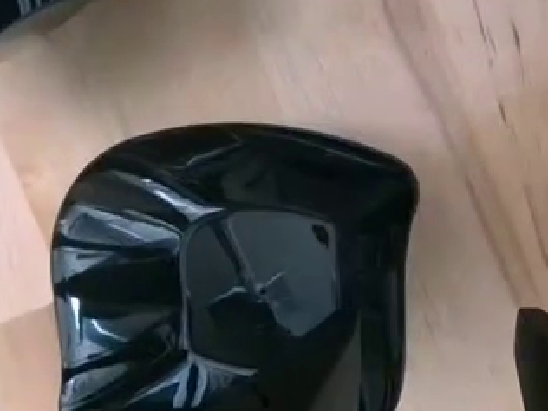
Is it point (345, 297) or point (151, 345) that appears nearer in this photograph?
point (345, 297)

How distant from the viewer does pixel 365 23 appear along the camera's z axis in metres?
0.131

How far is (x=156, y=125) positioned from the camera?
0.161 meters

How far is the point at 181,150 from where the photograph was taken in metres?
0.121

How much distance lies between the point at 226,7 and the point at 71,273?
7.3 centimetres

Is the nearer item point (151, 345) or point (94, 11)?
point (151, 345)

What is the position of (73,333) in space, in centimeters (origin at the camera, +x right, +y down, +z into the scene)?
(-4.5, 3.0, 14.1)

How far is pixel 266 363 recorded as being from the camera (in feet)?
0.389

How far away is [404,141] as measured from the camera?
0.130 m

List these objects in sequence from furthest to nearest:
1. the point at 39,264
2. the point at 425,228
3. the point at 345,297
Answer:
the point at 39,264 > the point at 425,228 > the point at 345,297

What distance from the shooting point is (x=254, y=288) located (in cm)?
11.7

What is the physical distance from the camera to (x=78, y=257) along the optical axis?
134 mm

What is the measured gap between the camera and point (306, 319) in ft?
0.372

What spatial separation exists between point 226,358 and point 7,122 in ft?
0.354

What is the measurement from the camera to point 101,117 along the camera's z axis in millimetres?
169

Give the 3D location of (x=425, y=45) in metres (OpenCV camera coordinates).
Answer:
(0.034, -0.036, 0.125)

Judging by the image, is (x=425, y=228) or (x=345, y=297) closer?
(x=345, y=297)

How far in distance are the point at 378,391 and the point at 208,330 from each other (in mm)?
38

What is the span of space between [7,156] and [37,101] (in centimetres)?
2.1

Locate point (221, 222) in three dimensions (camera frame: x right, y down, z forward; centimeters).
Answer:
(-1.0, 0.4, 11.7)

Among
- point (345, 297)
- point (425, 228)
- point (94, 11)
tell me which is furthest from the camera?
point (94, 11)

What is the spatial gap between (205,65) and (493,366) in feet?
0.343

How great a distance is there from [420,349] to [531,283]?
0.106ft
